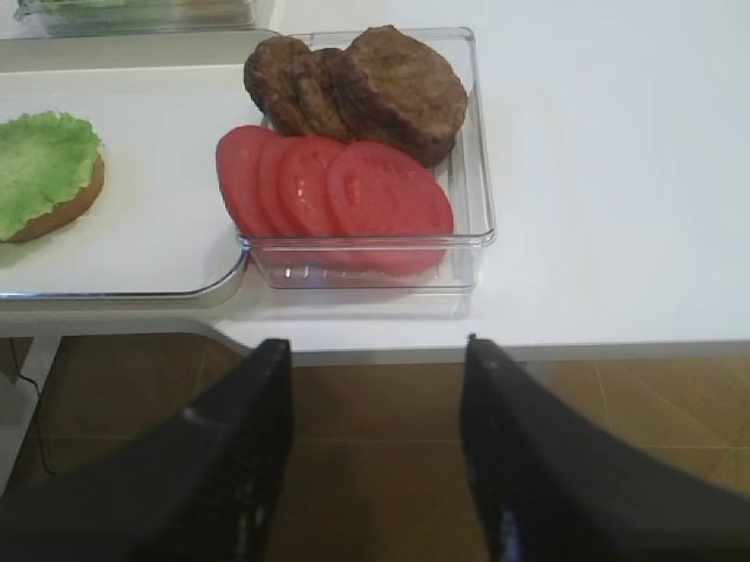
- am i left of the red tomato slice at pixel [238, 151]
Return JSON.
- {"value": false}
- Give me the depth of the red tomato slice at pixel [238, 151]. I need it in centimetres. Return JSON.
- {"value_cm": 30.4}
